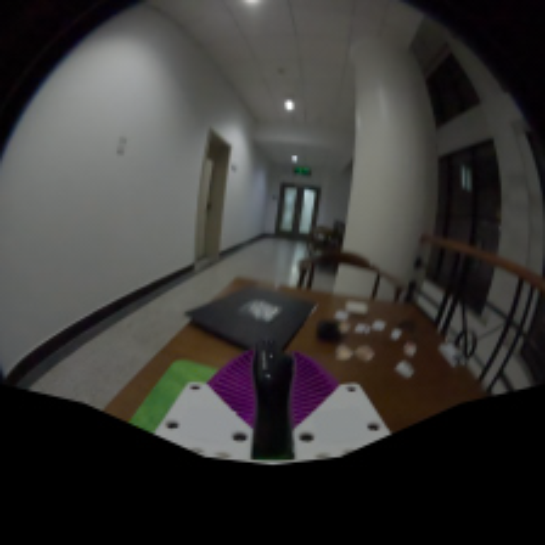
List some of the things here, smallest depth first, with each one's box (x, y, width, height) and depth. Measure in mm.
1. green mat: [129, 360, 88, 73]; 237 mm
2. small white block: [394, 363, 20, 17]; 343 mm
3. beige round piece: [355, 345, 20, 18]; 396 mm
4. beige round piece: [336, 345, 17, 15]; 404 mm
5. beige round piece: [404, 343, 12, 15]; 411 mm
6. black round object: [316, 321, 27, 20]; 435 mm
7. black laptop: [187, 287, 129, 63]; 472 mm
8. small white block: [345, 302, 22, 12]; 600 mm
9. wooden chair: [297, 251, 107, 51]; 1354 mm
10. green exit sign: [294, 165, 17, 13]; 6347 mm
11. glass double door: [277, 185, 42, 53]; 6709 mm

